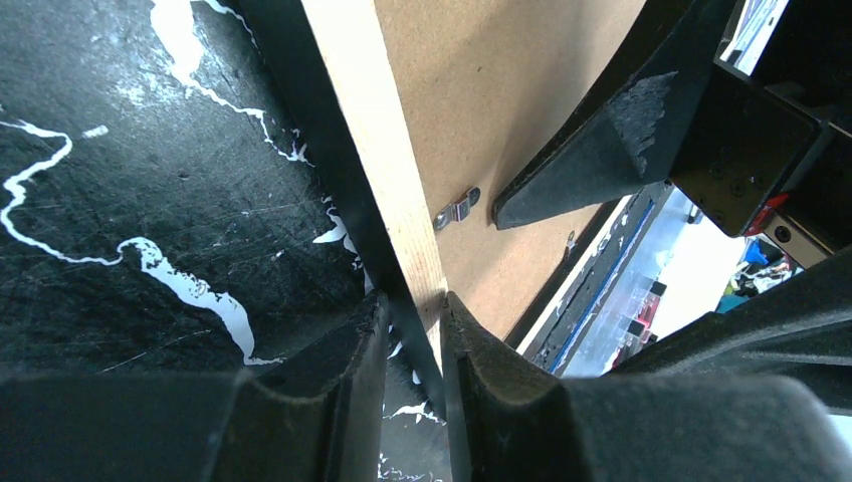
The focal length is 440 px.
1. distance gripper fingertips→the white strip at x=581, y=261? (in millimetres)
The white strip at x=581, y=261 is 172 millimetres away.
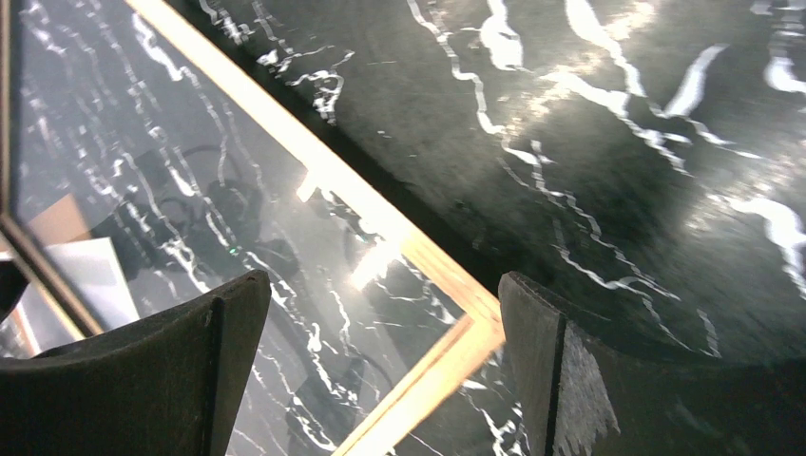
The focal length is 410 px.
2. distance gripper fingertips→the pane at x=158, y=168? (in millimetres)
The pane at x=158, y=168 is 219 millimetres away.
